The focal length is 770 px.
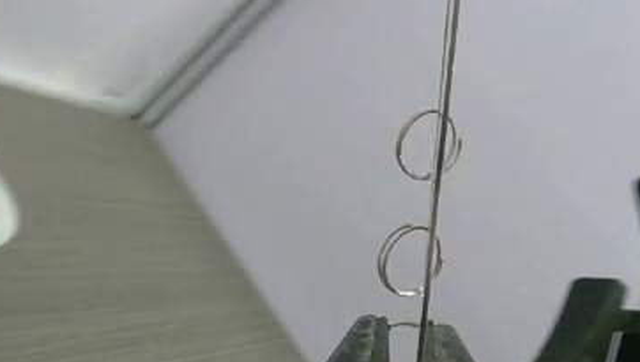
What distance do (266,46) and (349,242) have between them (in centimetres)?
25.8

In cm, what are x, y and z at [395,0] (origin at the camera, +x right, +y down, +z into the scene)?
(8.6, -19.9, 86.5)

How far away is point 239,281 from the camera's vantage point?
83.8cm

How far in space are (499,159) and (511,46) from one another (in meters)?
0.12

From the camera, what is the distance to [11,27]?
2.535 feet

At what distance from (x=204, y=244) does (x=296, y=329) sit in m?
0.14

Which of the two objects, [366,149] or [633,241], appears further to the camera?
[366,149]

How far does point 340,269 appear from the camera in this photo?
84.7 cm

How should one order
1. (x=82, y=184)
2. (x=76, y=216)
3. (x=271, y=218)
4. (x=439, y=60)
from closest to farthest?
(x=76, y=216)
(x=82, y=184)
(x=439, y=60)
(x=271, y=218)

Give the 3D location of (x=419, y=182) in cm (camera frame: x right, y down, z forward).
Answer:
(11.0, 0.2, 82.3)

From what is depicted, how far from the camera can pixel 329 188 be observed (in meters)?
0.87

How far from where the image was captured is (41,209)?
670mm

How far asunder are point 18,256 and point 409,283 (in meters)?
0.39

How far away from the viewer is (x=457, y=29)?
828 millimetres

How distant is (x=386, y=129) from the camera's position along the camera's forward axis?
2.786 feet

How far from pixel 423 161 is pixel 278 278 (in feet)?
0.70

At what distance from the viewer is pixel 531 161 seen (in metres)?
0.77

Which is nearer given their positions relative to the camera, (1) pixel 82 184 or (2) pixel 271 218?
(1) pixel 82 184

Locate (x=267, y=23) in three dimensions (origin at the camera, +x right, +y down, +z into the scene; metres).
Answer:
(-0.058, -0.184, 0.932)

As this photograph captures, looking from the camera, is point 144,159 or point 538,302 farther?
point 144,159

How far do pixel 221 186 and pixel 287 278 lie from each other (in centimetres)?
14.0

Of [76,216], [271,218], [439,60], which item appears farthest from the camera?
[271,218]

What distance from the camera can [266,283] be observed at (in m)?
0.88
